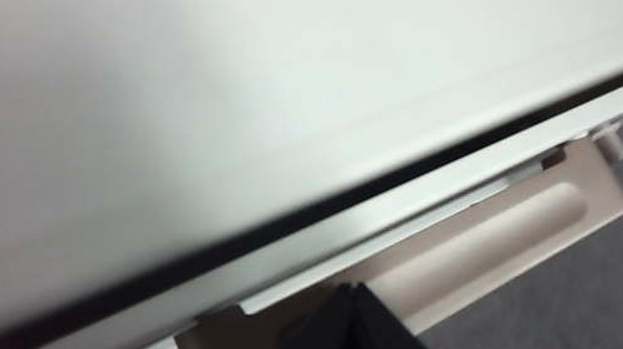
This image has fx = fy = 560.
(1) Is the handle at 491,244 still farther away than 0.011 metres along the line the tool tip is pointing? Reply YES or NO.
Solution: YES
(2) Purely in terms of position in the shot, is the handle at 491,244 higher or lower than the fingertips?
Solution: Higher
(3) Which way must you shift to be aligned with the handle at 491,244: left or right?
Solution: Right
